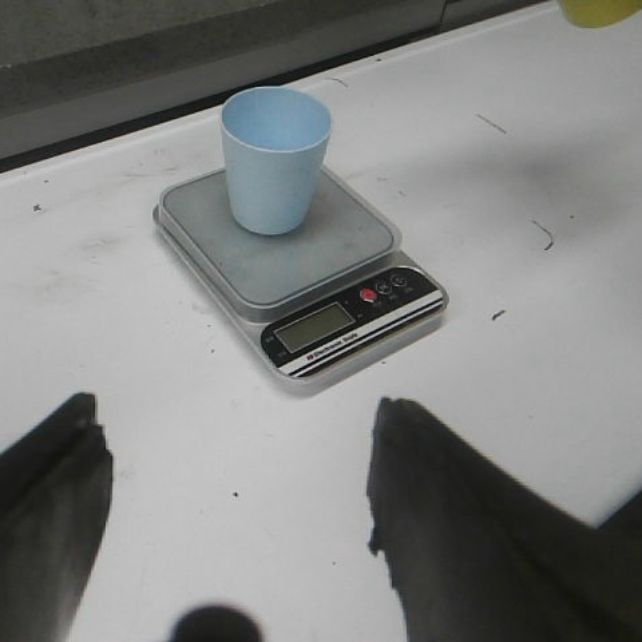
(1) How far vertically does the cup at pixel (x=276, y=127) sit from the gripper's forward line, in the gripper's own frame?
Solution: Up 19 millimeters.
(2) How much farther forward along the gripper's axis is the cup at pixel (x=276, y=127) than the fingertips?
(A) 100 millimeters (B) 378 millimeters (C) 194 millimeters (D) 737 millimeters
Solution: B
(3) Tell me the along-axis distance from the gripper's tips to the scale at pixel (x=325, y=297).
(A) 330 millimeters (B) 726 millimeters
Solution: A
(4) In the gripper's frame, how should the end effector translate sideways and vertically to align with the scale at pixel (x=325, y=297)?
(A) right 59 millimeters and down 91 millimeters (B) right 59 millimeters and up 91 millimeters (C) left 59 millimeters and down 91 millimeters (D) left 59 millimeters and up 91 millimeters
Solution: A
